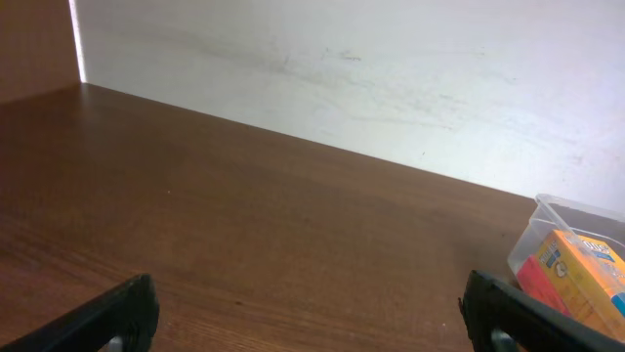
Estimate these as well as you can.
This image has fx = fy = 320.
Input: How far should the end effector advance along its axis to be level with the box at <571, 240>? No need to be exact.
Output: 20 centimeters.
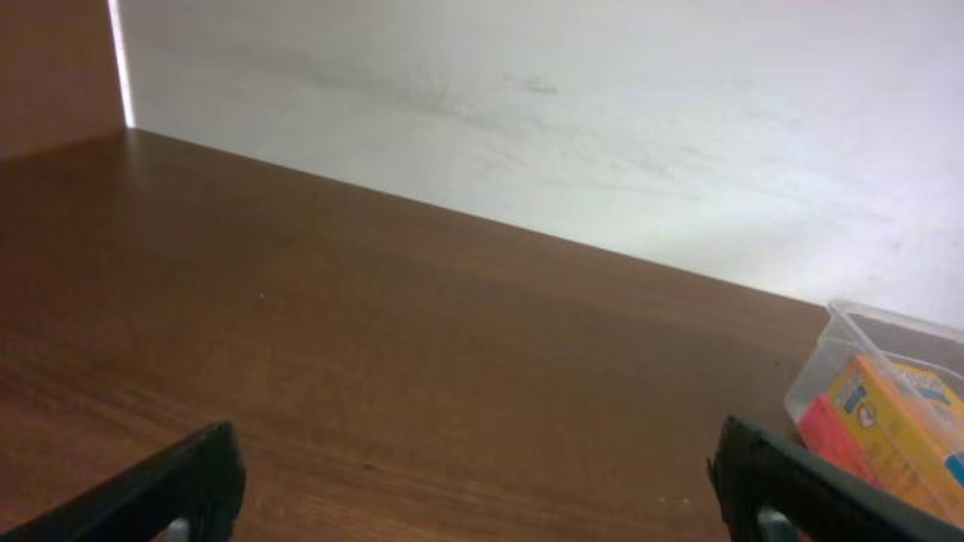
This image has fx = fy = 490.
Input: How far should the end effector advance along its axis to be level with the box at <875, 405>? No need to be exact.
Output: 18 centimeters.
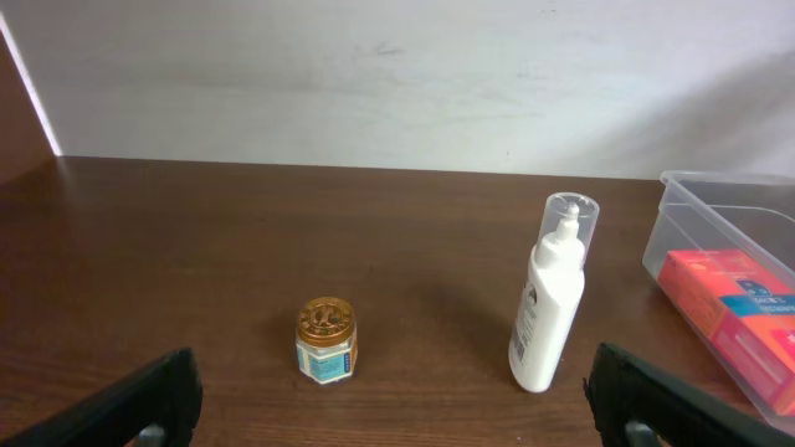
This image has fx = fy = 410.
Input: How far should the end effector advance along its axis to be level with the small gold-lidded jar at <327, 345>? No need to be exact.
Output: 13 centimeters.
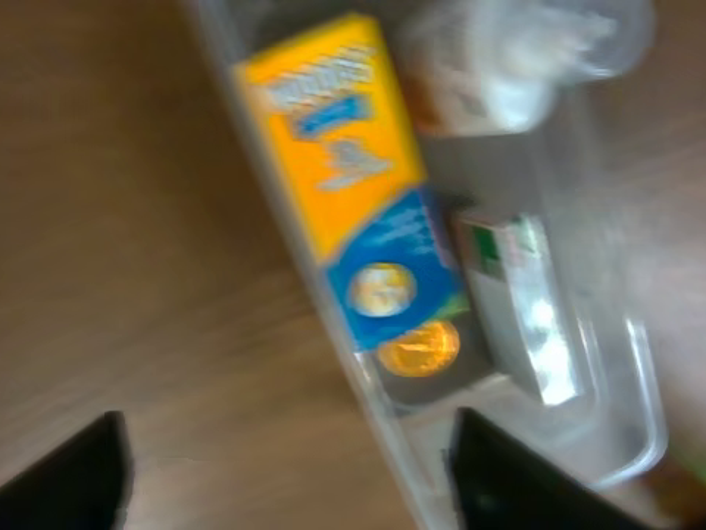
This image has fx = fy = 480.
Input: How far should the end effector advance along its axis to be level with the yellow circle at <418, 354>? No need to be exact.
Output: 15 centimeters.
